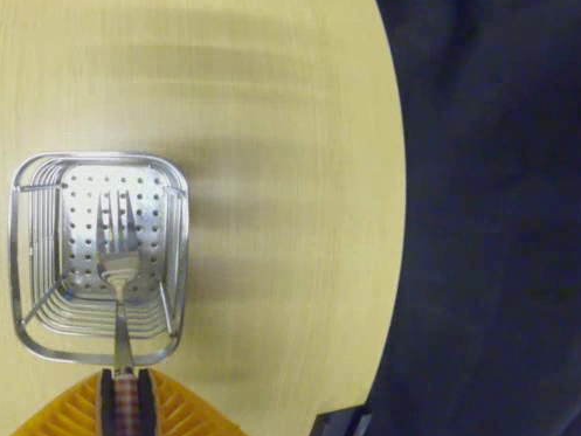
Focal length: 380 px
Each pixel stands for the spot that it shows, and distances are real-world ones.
Query: Distance from the point at [205, 346] to the point at [428, 177]?
Result: about 0.700 m
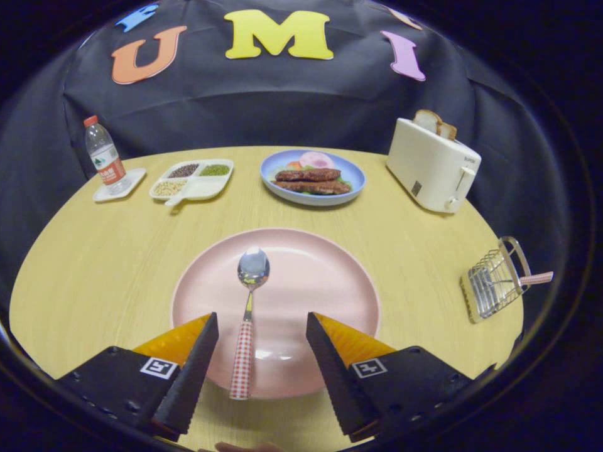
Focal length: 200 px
Query: Distance from the pink plate located at [326, 282] to the white toaster located at [431, 164]?
Result: about 0.318 m
